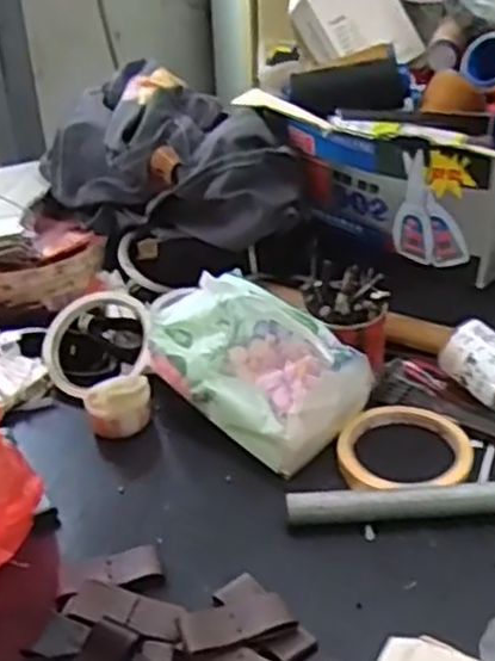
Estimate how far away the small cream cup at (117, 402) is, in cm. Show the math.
Edge pixels: (83, 405), (151, 405)
Physical size ≈ 5.1 cm
Apparent size = 151 − 83 = 68 px
Focal length ≈ 820 px
Distance = focal length × physical size ÷ apparent size = 820 × 5.1 ÷ 68 = 61.5 cm
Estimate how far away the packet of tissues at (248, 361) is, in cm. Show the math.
Edge pixels: (160, 309), (331, 442)
Physical size ≈ 16.0 cm
Apparent size = √((331 − 160)² + (442 − 309)²) = 217 px
Distance = focal length × physical size ÷ apparent size = 820 × 16.0 ÷ 217 = 60.5 cm
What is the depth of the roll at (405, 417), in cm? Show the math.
Edge pixels: (335, 451), (470, 442)
Physical size ≈ 9.6 cm
Apparent size = √((470 − 335)² + (451 − 442)²) = 135 px
Distance = focal length × physical size ÷ apparent size = 820 × 9.6 ÷ 135 = 58.3 cm
